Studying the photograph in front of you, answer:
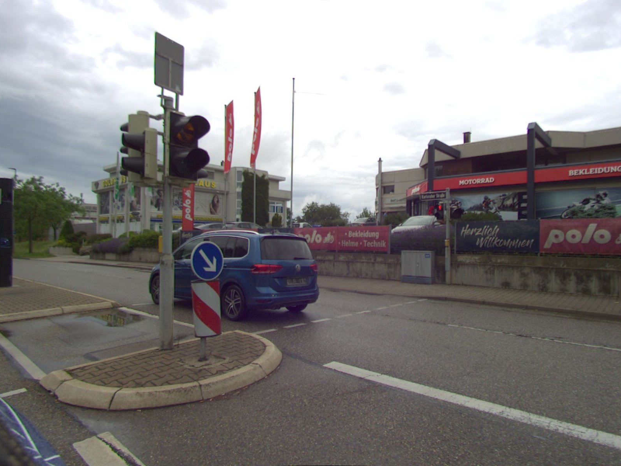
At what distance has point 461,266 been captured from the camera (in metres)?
12.2

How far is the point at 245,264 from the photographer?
4404 mm

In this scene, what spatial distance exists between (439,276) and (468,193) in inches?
713

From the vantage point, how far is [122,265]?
2673cm

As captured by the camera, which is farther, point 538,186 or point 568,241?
point 538,186

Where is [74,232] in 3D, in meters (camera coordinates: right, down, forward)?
(-36.74, -0.03, 62.21)

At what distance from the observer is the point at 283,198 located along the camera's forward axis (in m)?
69.4

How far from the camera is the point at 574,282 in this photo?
10146 mm

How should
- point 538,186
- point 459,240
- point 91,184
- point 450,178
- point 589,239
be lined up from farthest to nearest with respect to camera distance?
point 91,184
point 450,178
point 538,186
point 459,240
point 589,239

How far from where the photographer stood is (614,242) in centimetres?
975

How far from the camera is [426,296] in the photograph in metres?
10.9

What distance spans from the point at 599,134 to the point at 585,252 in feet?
83.5

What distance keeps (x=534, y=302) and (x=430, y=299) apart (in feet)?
8.32

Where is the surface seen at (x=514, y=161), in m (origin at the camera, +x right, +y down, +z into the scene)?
(18.91, -6.41, 34.96)

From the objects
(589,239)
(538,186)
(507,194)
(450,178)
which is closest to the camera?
(589,239)

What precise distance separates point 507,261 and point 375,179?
110ft

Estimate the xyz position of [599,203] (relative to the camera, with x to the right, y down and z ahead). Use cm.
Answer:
(1789, -178, 2320)

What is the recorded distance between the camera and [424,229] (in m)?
14.0

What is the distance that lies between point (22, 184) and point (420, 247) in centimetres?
4714

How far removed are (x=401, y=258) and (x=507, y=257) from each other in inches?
141

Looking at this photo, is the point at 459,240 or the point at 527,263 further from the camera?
the point at 459,240

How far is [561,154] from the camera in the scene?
32122mm
